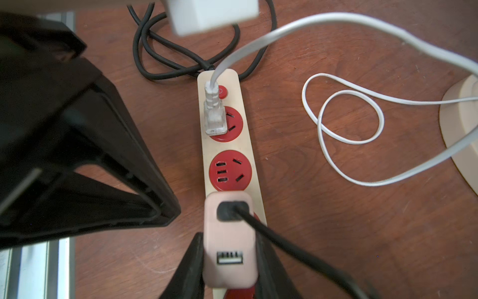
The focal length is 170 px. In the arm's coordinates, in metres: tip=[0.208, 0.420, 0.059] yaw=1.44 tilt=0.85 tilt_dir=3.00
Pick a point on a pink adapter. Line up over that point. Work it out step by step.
Pink adapter: at (229, 233)
Going straight down, the gripper lands at: (232, 242)
Error right in the image ≈ -0.001 m
Error up in the image ≈ 0.006 m
Image right, in the arm's axes = (cos(yaw), sin(yaw)) = (cos(1.44), sin(1.44)) = (0.130, 0.991)
Image up, in the arm's axes = (-sin(yaw), cos(yaw)) = (-0.991, 0.130)
Move = error right · image right + error up · image up = -0.001 · (0.130, 0.991) + 0.006 · (-0.991, 0.130) = (-0.006, 0.000) m
New position = tip + move = (0.208, 0.420) + (-0.006, 0.000) = (0.202, 0.420) m
Distance to move = √((-0.006)² + 0.000²) = 0.006 m
Already lined up (within 0.02 m)? 0.006 < 0.02, so yes
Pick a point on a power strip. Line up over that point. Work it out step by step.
Power strip: at (229, 146)
Going straight down, the gripper lands at: (232, 242)
Error right in the image ≈ -0.002 m
Error up in the image ≈ 0.067 m
Image right, in the arm's axes = (cos(yaw), sin(yaw)) = (cos(1.44), sin(1.44)) = (0.130, 0.991)
Image up, in the arm's axes = (-sin(yaw), cos(yaw)) = (-0.991, 0.130)
Move = error right · image right + error up · image up = -0.002 · (0.130, 0.991) + 0.067 · (-0.991, 0.130) = (-0.067, 0.007) m
New position = tip + move = (0.208, 0.420) + (-0.067, 0.007) = (0.141, 0.427) m
Distance to move = √((-0.067)² + 0.007²) = 0.067 m
Already lined up (within 0.02 m)? 0.067 ≥ 0.02, so no
